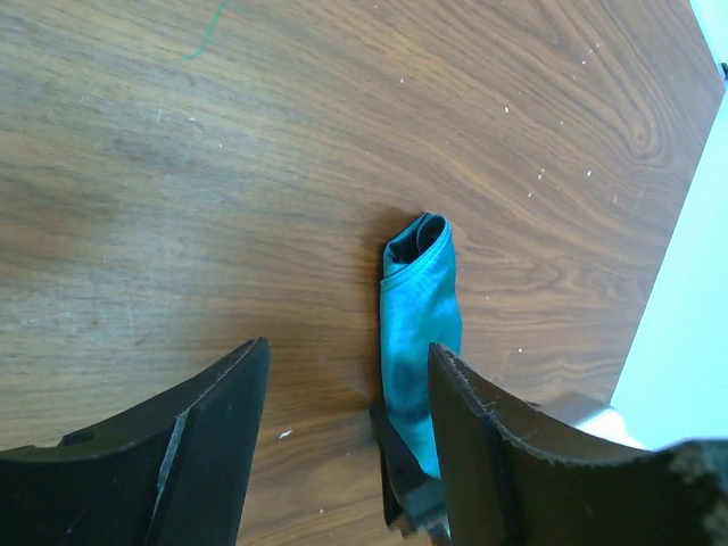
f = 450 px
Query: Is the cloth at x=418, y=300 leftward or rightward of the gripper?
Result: Right
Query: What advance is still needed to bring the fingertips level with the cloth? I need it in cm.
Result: About 10.3 cm
